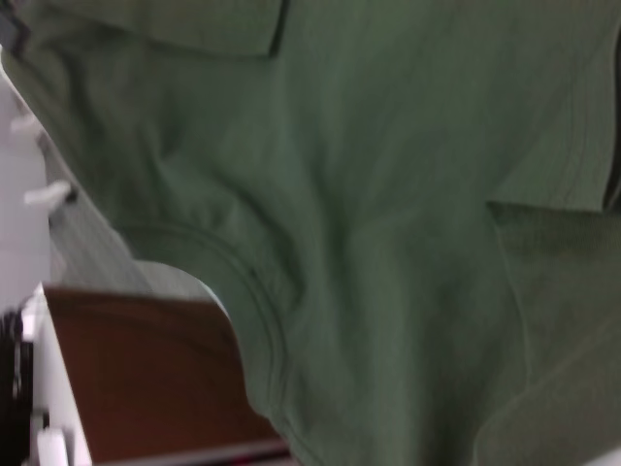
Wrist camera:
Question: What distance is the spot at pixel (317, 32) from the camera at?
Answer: 32.1 centimetres.

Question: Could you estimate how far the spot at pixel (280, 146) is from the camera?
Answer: 32.9 centimetres.

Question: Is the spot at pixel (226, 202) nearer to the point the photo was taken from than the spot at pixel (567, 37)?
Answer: No.

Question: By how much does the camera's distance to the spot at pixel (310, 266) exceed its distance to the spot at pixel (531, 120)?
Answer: 6.5 centimetres.

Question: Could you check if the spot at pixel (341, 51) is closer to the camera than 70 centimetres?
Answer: Yes.

